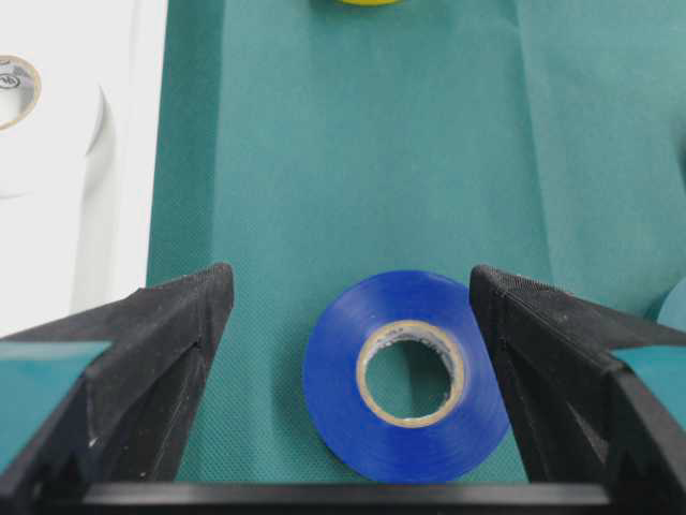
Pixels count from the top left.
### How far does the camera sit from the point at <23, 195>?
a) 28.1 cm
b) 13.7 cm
a)

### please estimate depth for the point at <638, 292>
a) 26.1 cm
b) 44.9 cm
a)

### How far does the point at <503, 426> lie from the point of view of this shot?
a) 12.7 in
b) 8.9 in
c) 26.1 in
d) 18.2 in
b)

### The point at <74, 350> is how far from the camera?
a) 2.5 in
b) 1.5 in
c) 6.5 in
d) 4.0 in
d)

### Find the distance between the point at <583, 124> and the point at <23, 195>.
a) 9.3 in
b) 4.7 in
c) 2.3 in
a)

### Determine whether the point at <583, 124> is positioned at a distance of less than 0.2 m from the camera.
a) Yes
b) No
b)

